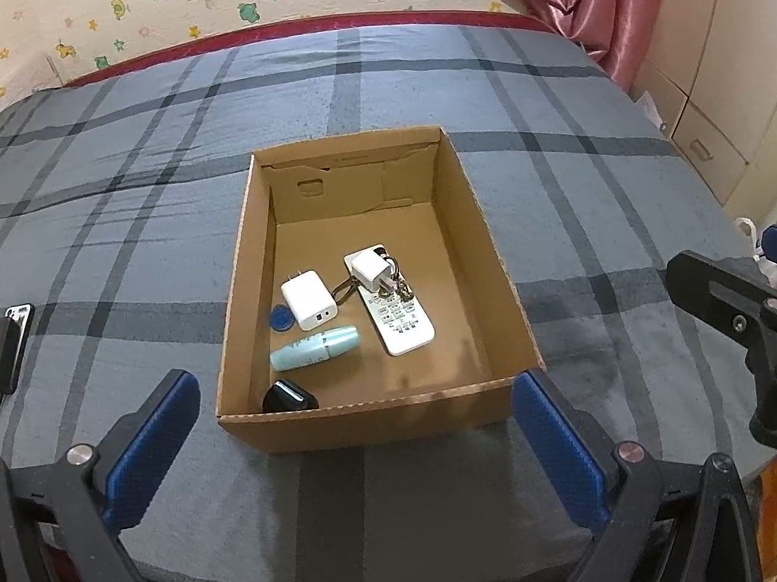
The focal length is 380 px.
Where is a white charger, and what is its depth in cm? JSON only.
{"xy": [309, 298], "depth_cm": 37.5}
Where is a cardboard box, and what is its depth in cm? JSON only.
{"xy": [319, 201], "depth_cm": 46.2}
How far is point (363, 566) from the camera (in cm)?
23.1
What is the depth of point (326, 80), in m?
0.718
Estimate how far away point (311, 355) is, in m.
0.342
